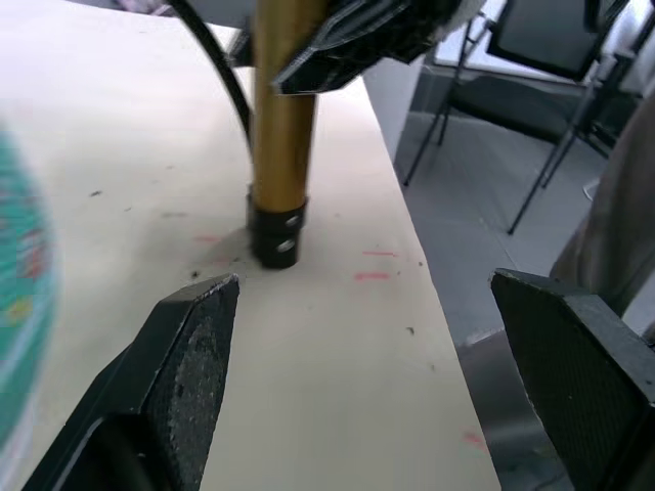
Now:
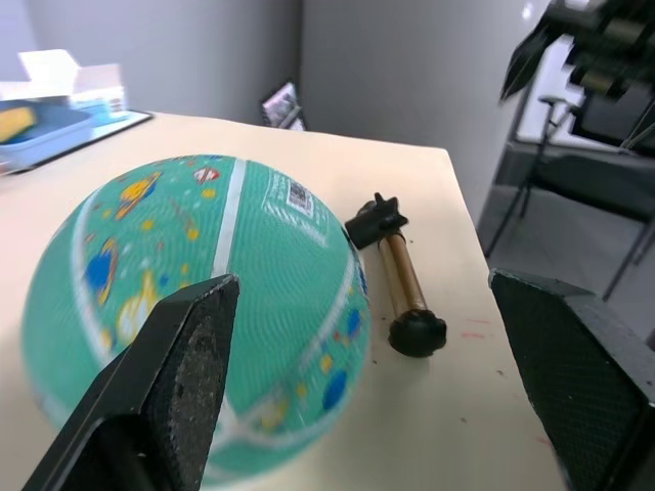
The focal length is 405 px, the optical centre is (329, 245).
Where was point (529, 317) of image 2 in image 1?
on the gripper
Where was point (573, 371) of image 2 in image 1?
on the gripper
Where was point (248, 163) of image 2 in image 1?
out of view
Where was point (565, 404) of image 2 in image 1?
on the gripper
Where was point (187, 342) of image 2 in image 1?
on the gripper
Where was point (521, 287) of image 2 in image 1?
on the gripper
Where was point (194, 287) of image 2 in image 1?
on the gripper
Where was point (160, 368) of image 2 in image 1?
on the gripper
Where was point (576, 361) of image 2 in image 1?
on the gripper
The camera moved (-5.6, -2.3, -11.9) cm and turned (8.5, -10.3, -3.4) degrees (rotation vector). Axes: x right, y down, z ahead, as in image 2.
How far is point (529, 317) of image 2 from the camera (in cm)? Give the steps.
Match in image 1: it moves with the camera, so can't triangulate
Depth: about 8.5 cm
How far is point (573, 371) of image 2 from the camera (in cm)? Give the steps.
Match in image 1: it moves with the camera, so can't triangulate
Depth: about 7.0 cm
